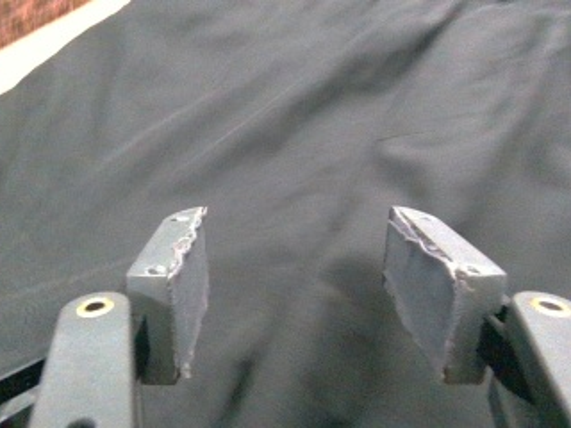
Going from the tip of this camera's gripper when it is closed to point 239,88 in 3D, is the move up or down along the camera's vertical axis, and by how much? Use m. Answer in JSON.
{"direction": "up", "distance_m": 0.083}

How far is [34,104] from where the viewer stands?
244 mm

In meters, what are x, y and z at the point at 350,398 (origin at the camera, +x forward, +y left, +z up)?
(0.125, -0.021, -0.059)

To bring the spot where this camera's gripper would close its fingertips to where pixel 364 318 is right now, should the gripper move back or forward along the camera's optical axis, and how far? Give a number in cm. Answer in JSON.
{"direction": "forward", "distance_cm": 2.8}

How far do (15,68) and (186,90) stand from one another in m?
0.144

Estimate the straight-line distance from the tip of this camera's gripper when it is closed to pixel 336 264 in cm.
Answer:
4.8

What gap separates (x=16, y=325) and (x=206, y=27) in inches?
9.17

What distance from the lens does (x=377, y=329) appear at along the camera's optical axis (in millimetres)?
138

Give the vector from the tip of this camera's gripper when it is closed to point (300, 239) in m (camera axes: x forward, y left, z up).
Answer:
(0.051, -0.003, -0.004)

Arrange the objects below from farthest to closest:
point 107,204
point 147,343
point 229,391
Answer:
point 107,204
point 229,391
point 147,343

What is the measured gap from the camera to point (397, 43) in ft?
0.811

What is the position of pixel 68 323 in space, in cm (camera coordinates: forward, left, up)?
(6.1, 3.5, -1.8)

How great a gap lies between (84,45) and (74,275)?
20.6 cm

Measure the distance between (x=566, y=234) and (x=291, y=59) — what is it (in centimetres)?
17.6

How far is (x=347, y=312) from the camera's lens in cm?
14.3

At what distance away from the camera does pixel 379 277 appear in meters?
0.150

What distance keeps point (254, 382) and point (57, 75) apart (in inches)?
9.95

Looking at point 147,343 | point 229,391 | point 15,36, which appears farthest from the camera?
point 15,36

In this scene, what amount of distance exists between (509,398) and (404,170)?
129 millimetres

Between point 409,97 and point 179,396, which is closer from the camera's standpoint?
point 179,396

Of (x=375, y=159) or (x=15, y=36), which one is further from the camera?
(x=15, y=36)

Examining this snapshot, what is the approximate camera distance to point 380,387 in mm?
127

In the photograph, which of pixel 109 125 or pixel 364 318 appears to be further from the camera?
pixel 109 125

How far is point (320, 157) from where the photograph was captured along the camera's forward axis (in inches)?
7.58

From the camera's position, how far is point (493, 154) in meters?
0.184

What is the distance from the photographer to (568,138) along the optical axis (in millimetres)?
187

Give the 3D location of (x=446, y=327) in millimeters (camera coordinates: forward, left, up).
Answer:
(75, -31, -22)
